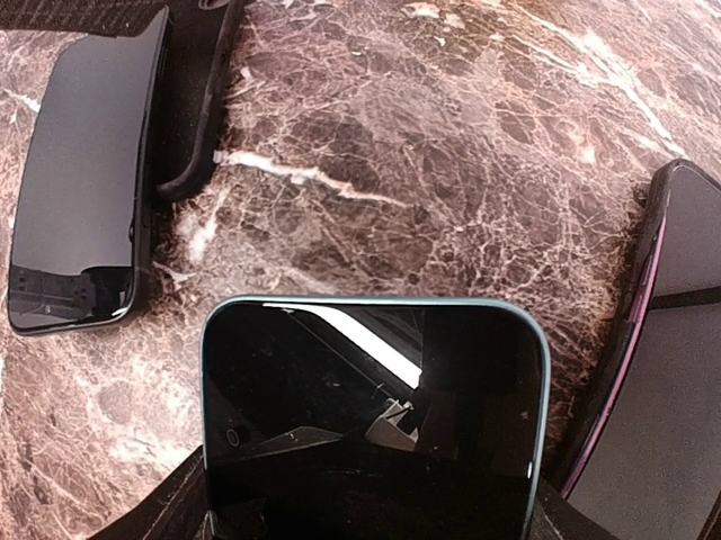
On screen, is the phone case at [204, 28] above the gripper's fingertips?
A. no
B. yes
B. yes
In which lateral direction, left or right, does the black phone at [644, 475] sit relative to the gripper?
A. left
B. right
B. right
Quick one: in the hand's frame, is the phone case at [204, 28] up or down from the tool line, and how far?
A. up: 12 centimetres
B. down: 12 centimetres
A. up: 12 centimetres
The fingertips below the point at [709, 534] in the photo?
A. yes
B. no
B. no
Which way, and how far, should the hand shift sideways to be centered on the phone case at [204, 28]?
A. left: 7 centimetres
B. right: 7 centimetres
A. left: 7 centimetres
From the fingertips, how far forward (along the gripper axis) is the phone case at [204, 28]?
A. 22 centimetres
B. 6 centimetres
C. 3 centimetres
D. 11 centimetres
D. 11 centimetres
